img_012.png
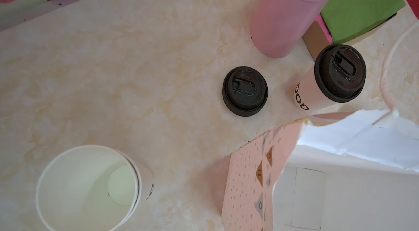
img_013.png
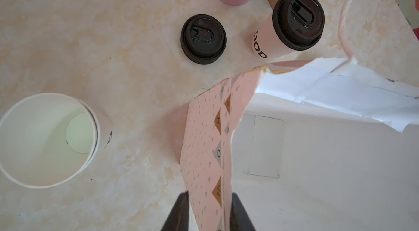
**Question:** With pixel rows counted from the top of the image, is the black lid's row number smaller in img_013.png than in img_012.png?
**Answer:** Yes

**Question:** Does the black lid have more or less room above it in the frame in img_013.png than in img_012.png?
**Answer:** Less

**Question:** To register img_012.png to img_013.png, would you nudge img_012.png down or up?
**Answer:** Up

